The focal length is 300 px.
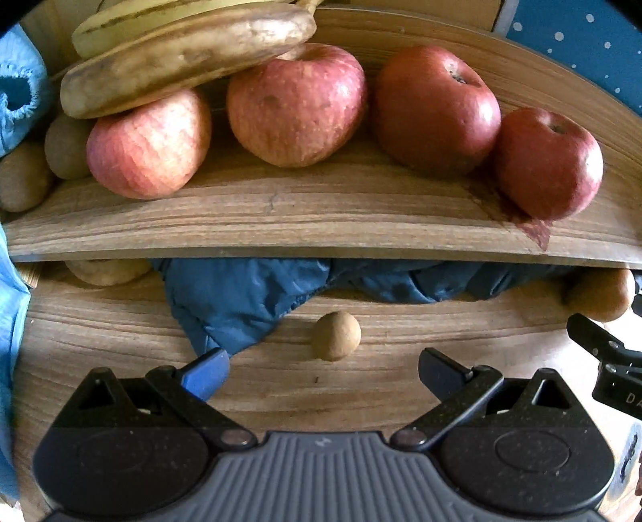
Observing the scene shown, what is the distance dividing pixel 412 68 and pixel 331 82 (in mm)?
39

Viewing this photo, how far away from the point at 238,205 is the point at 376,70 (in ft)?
0.355

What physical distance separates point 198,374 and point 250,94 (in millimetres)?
112

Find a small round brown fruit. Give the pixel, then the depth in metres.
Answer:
(336, 335), 0.159 metres

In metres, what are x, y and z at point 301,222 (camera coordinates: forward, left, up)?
(0.134, 0.011, 0.025)

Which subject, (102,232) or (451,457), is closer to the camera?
(451,457)

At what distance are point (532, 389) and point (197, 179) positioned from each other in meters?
0.172

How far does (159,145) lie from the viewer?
0.101m

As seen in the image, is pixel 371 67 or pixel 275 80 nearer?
pixel 275 80

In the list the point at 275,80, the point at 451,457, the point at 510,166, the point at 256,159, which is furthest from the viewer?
the point at 256,159

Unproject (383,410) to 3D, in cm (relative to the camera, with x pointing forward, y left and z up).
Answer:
(16.2, -3.5, -8.0)

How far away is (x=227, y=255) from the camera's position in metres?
0.138

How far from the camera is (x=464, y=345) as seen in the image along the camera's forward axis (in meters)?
0.178

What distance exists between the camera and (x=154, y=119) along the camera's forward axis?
0.095 metres

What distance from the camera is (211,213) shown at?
13.4 centimetres

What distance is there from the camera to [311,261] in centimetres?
14.6

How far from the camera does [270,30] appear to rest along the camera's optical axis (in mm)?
77

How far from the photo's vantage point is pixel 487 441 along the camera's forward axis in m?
0.053
